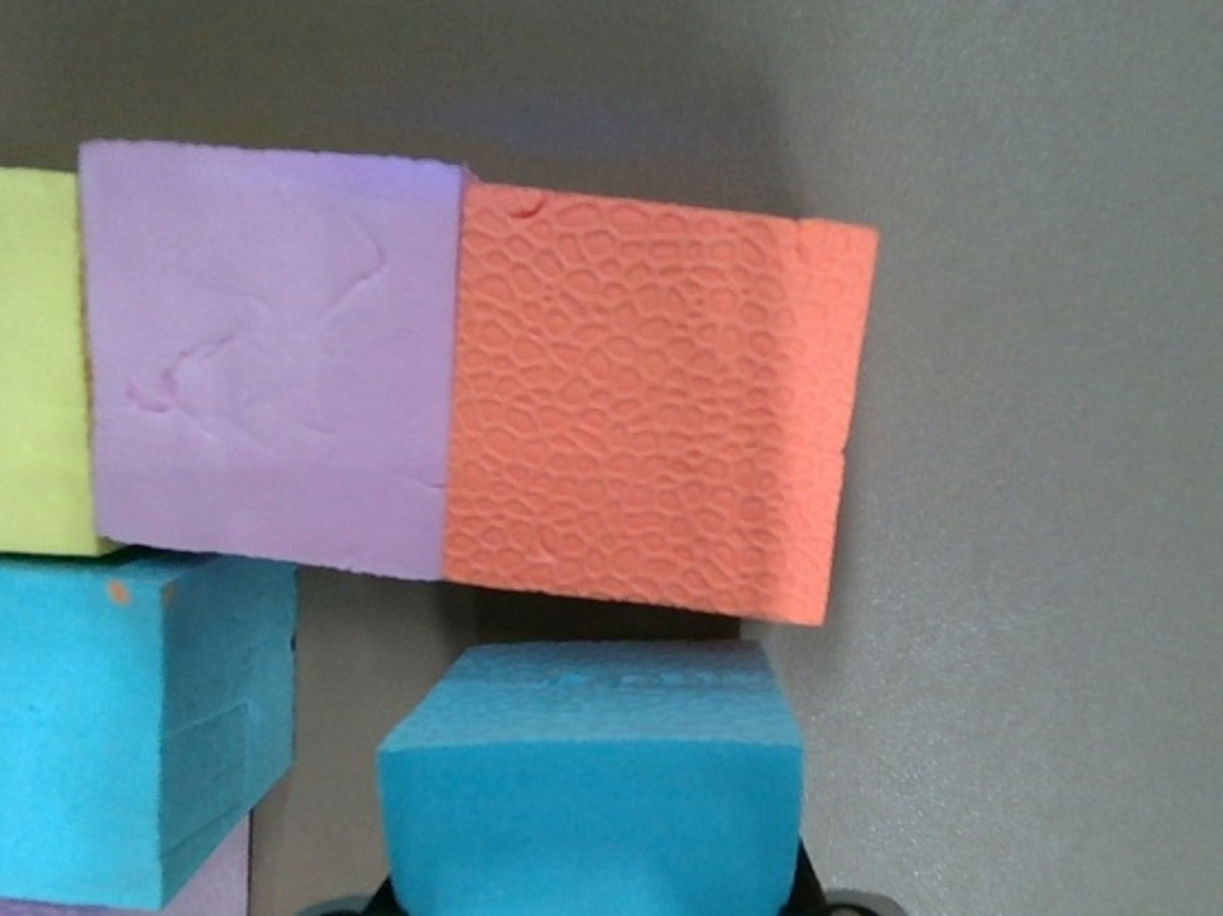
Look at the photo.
An arm moving in from the image's right side grabs the first object it reaches horizontally. Which is it, the orange block located at (655, 361) or the pale pink block located at (275, 286)?
A. the orange block
B. the pale pink block
A. the orange block

If objects were handed over in order from the top of the image to the bottom, which of the orange block located at (655, 361) or the cyan block located at (591, 800) would be handed over last?
A. the cyan block
B. the orange block
A. the cyan block

Which way could the pale pink block located at (275, 286) slide in the image and risk hitting the cyan block located at (591, 800), right or left?
A. right
B. left
A. right

Working up from the photo's lower edge, would the cyan block located at (591, 800) be met sooner than the pale pink block located at (275, 286)?
A. no
B. yes
B. yes

